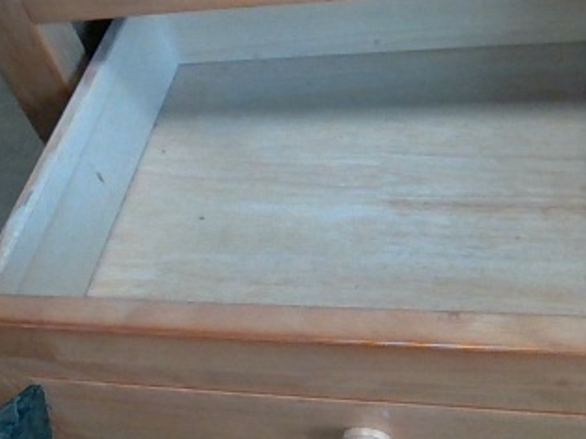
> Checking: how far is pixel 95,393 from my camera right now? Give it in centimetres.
29.5 centimetres or so.
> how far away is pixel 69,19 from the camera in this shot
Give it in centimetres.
Approximately 38.4 centimetres.
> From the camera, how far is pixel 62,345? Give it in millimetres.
Its depth is about 269 millimetres.
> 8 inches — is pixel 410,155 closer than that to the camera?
Nope
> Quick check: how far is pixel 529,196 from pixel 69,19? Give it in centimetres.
Somewhere around 25.6 centimetres.
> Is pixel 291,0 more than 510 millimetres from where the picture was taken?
Nope
